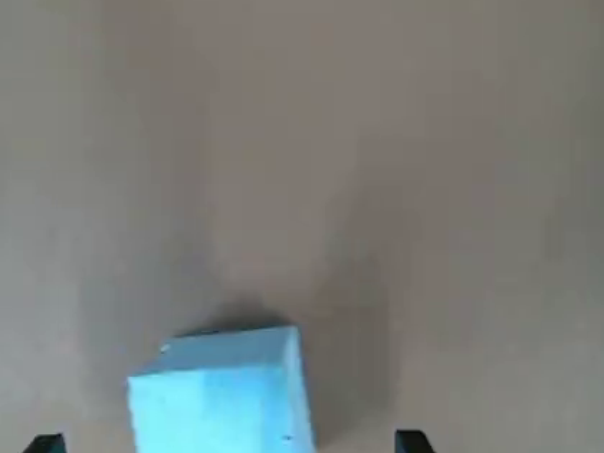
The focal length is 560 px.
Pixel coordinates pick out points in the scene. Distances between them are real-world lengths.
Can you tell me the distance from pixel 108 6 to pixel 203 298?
0.456ft

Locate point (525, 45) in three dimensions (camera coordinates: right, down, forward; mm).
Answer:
(94, -77, 243)

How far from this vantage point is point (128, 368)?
0.823 feet

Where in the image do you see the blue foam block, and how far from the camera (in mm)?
[222, 447], 190 mm

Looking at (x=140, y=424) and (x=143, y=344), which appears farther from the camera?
(x=143, y=344)

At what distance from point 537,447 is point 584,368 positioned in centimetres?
4.0

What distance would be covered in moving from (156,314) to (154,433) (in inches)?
2.70

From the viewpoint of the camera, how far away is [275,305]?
0.248m

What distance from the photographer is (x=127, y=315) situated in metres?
0.250

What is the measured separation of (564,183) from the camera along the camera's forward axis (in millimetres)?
243

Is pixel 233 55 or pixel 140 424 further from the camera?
pixel 233 55

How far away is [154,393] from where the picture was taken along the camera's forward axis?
0.630 feet

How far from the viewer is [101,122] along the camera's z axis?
0.818ft

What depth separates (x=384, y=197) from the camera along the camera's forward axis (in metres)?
0.246

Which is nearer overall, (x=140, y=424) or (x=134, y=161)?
(x=140, y=424)

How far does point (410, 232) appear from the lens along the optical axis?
0.806 ft

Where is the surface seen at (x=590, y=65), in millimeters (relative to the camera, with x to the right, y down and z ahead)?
(121, -68, 242)

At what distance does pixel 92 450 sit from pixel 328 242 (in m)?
0.147
